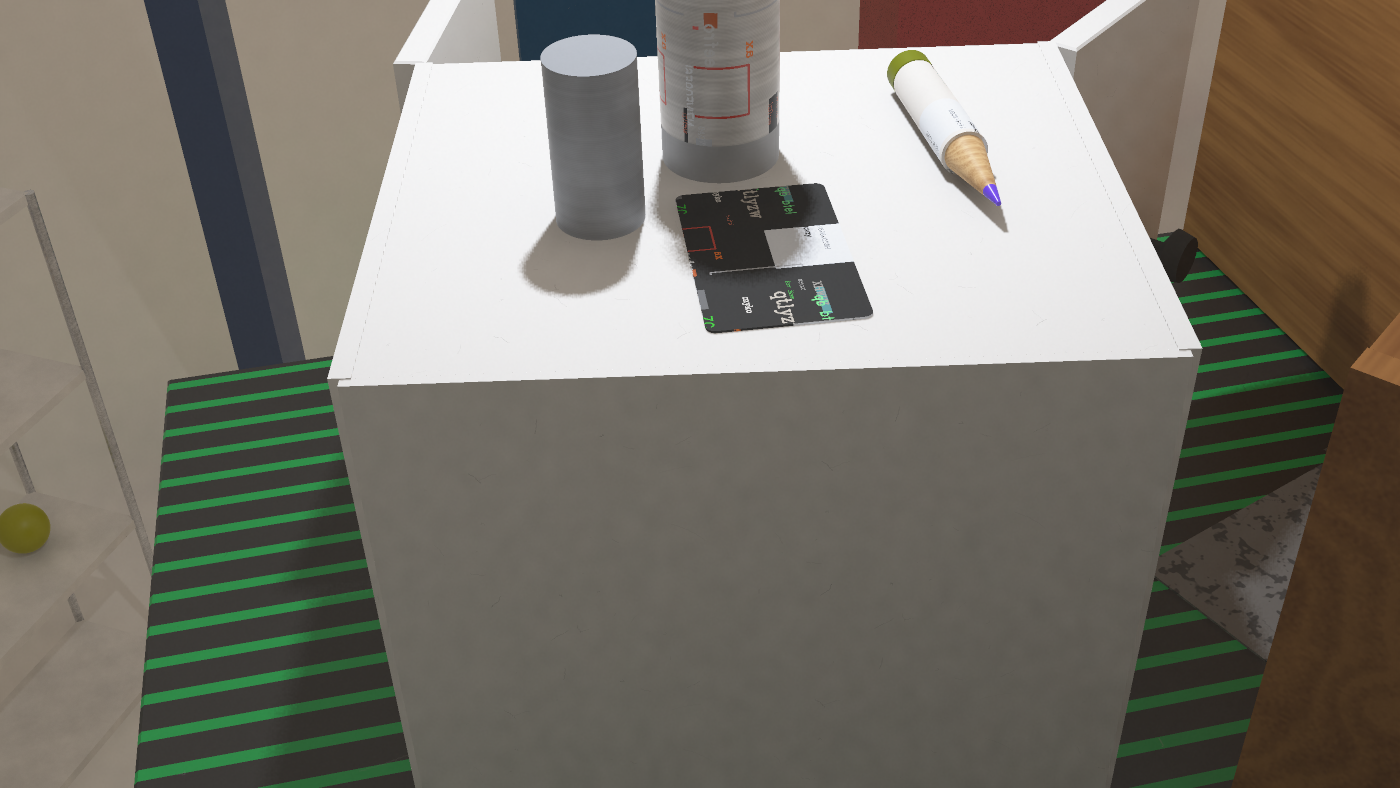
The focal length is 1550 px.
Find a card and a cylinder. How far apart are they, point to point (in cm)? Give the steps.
Card: pixel (770, 259), depth: about 52.0 cm
Cylinder: pixel (594, 135), depth: about 51.0 cm
Difference across the image: about 7.1 cm
Depth difference = 52.0 - 51.0 = 1.0 cm
Straight-line distance = sqrt(difference across the image^2 + depth difference^2) = sqrt(7.1^2 + 1.0^2) = 7.2 cm
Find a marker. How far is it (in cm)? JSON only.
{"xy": [942, 121], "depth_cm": 56.3}
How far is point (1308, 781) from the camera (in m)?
0.599
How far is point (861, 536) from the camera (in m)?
0.514
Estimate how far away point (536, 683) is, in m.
0.553
